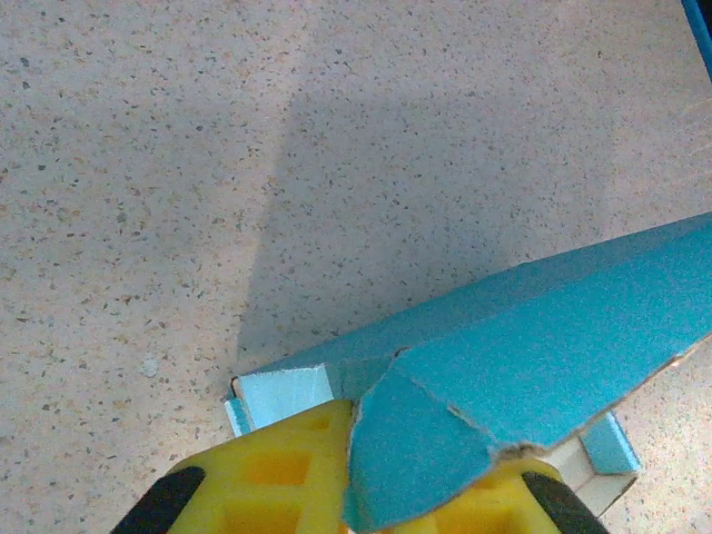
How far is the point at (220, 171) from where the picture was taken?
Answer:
about 22.9 cm
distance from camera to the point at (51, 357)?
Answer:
about 18.0 cm
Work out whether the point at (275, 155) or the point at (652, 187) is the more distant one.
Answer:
the point at (652, 187)
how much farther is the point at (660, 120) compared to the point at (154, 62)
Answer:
about 21.6 cm
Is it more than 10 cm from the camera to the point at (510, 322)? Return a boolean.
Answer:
false
